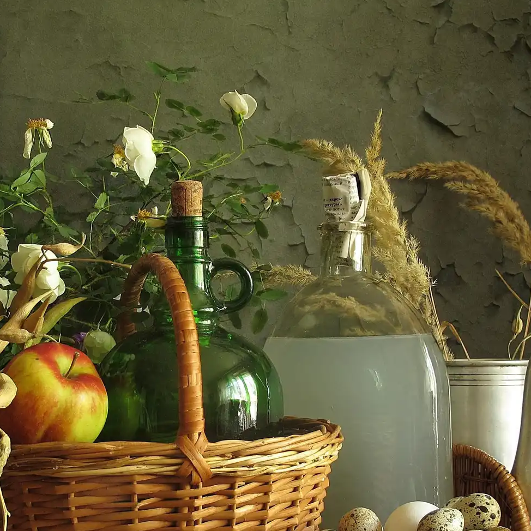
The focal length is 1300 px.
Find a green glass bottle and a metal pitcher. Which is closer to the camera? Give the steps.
Green glass bottle: at (219, 350), depth ≈ 94.0 cm
Metal pitcher: at (510, 425), depth ≈ 108.0 cm
Depths: 94.0 < 108.0
Answer: green glass bottle
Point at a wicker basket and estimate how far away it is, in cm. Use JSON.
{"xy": [167, 512], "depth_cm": 86.5}
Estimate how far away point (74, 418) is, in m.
0.882
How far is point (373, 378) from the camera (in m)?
1.024
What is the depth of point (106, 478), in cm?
85.6
